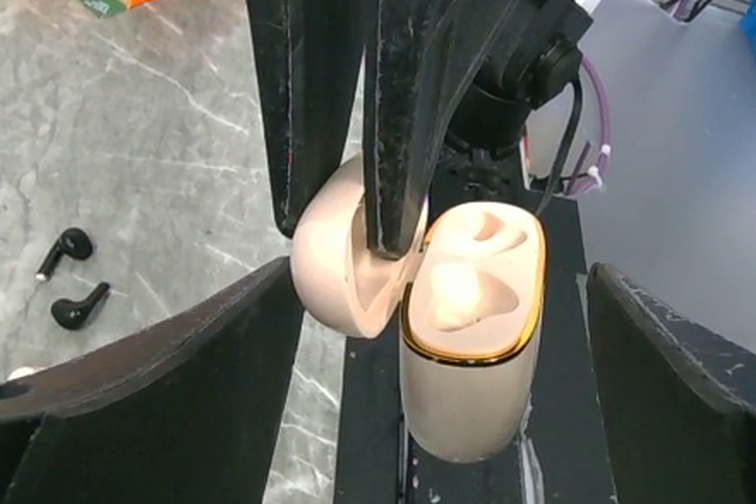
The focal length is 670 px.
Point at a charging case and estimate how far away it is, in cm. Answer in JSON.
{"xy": [467, 287], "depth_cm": 11.5}
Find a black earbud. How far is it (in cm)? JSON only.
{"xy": [74, 244], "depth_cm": 35.7}
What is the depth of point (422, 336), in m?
0.10
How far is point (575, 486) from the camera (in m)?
0.37
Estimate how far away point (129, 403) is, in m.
0.07
